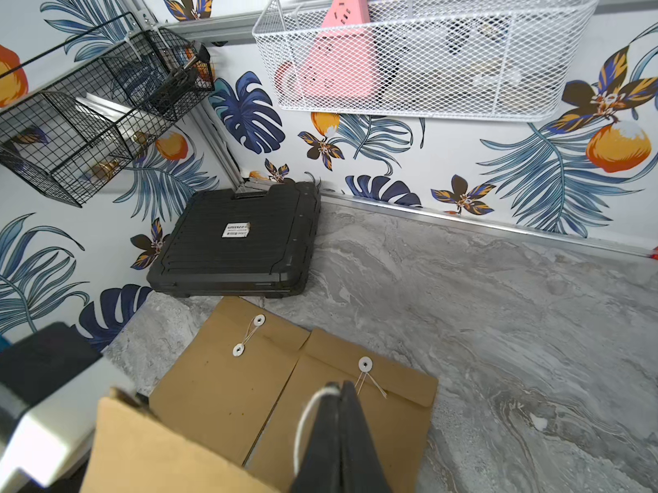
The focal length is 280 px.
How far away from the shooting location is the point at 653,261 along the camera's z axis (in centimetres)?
47.8

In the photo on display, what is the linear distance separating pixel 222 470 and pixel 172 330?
621 millimetres

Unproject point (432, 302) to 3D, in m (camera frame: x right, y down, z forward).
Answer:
(0.201, 0.101, 0.530)

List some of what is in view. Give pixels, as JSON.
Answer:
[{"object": "string", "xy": [299, 430]}]

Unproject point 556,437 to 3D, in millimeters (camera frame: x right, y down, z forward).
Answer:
(320, 250, 377)

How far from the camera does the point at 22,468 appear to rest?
0.111 metres

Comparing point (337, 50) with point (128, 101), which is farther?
point (128, 101)

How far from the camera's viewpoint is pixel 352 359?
501mm

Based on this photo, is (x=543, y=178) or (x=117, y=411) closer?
(x=117, y=411)

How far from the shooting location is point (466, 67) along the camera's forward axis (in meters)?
0.324

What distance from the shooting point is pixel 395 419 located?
434 millimetres

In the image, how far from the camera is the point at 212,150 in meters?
0.845

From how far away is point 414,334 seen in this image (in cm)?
50.4

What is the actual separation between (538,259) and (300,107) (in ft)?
1.718

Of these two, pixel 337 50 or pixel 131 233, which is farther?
pixel 131 233

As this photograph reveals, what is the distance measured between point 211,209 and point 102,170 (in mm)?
260

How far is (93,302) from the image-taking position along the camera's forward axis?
655mm

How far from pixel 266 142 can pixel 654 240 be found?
0.874 m
